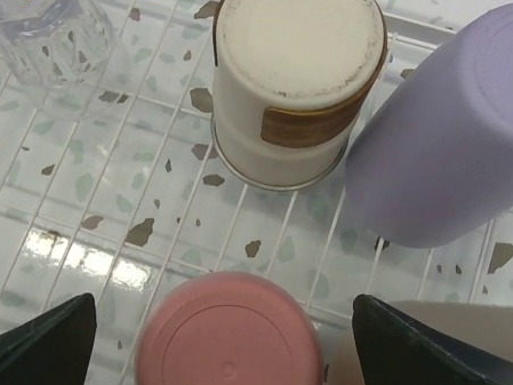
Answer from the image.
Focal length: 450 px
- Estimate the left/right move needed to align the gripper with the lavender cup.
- 3.3 inches right
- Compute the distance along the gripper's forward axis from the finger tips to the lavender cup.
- 1.6 inches
